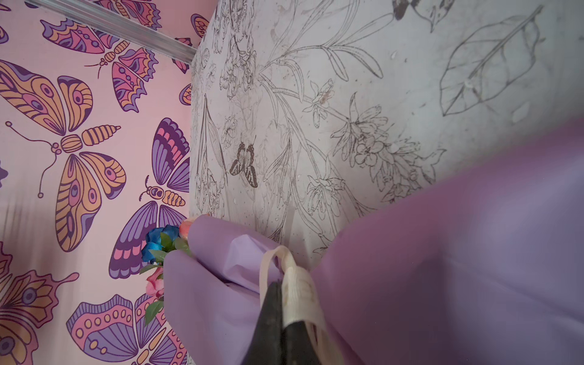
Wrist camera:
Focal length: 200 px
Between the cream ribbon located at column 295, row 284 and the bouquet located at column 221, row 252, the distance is 5.2 inches.
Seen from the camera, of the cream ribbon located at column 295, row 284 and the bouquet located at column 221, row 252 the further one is the bouquet.
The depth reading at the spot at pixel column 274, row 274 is 5.3 inches.
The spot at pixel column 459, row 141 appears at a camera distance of 4.3 inches.
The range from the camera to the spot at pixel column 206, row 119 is 17.8 inches.
